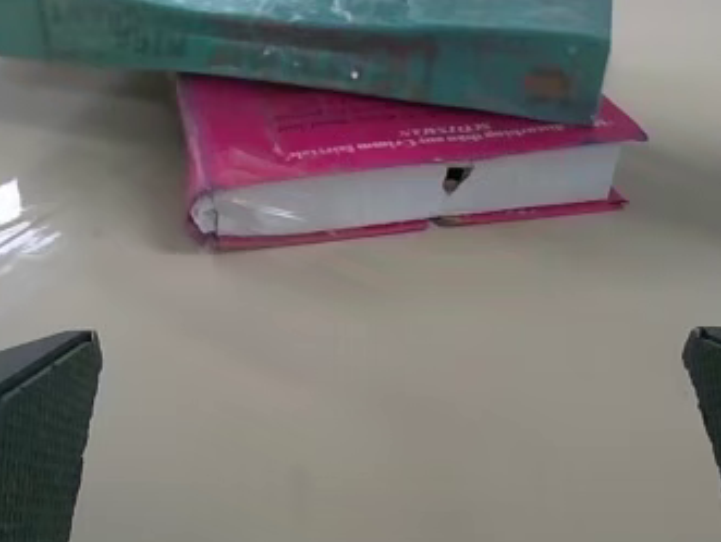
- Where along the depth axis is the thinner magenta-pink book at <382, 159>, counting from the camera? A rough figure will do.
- Approx. 273 millimeters.
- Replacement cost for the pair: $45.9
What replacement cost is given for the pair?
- The replacement cost given is $45.9.
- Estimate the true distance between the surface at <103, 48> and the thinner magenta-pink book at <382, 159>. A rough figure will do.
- Approx. 116 millimeters.
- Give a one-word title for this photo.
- Books
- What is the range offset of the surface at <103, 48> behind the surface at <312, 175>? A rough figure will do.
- Approx. 44 millimeters.
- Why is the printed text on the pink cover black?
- The printed text that stands out on the pink cover is white, not black.
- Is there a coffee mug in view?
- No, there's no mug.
